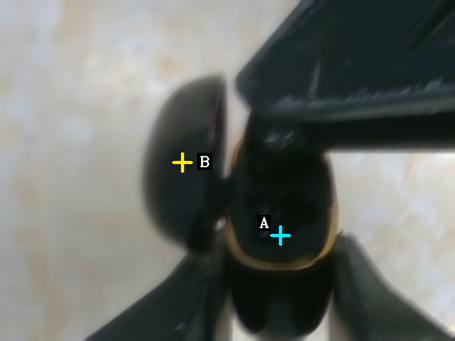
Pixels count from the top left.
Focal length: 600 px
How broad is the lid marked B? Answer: 1.5 centimeters
